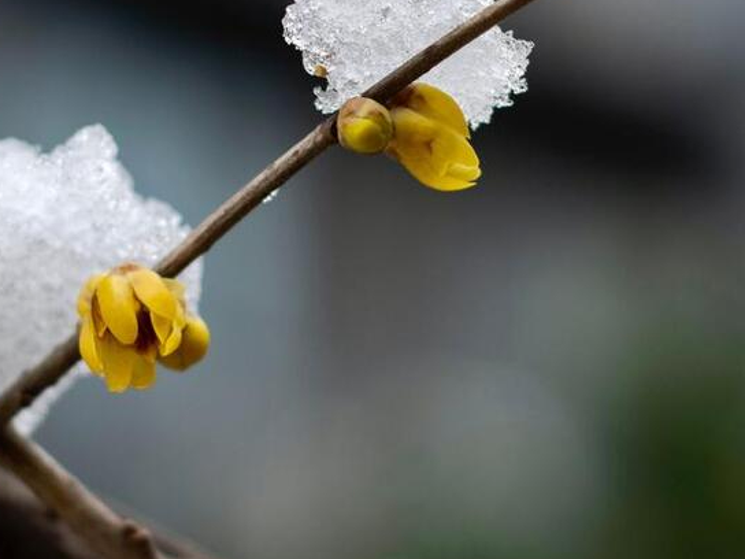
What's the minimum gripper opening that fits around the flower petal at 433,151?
0.007 m.

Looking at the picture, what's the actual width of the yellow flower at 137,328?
0.016 m.

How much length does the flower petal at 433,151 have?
0.012 m.

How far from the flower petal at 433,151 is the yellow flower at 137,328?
0.045 m.

